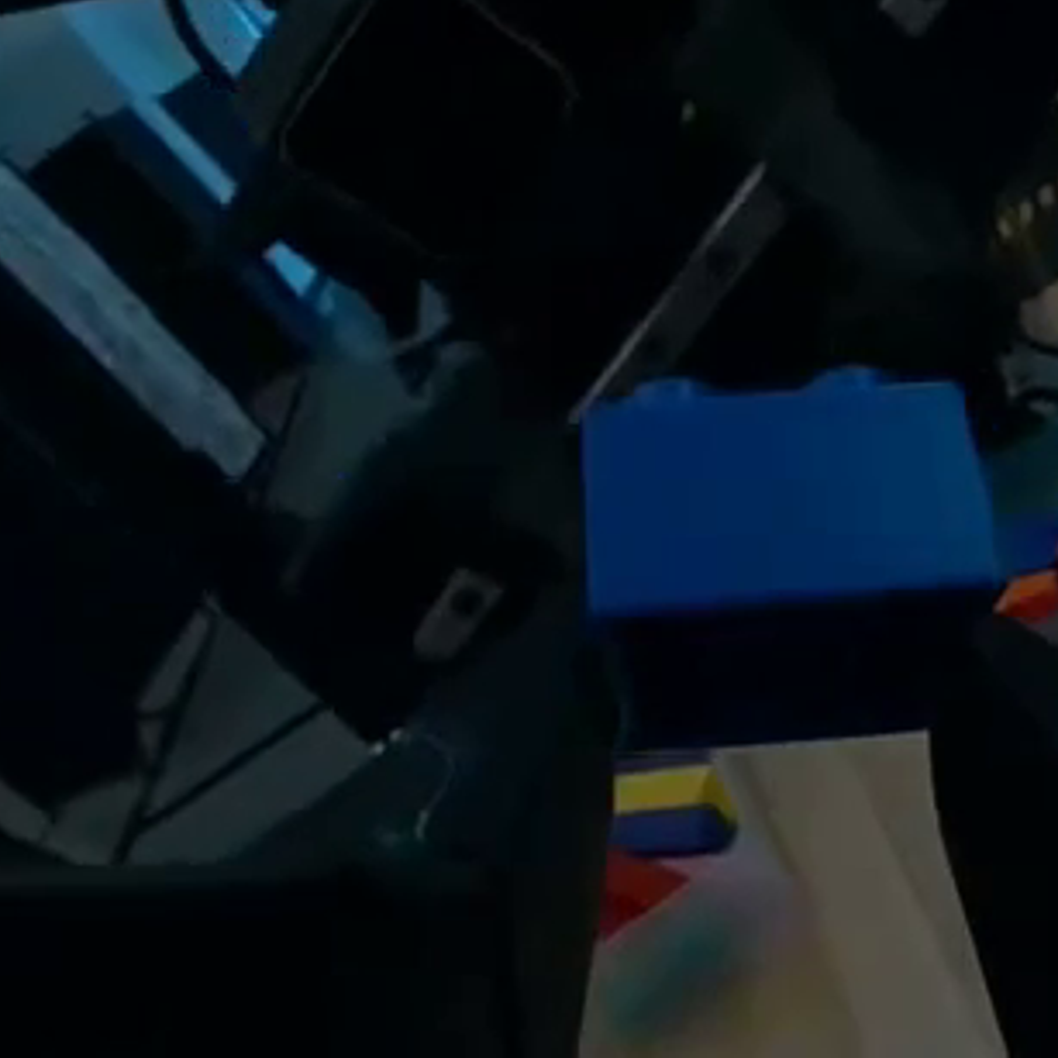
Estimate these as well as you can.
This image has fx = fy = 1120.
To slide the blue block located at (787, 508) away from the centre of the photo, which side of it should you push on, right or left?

left

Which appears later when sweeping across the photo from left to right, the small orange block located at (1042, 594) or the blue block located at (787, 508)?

the small orange block

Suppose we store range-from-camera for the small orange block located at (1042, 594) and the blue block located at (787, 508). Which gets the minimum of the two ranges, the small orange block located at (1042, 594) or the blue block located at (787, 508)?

the blue block

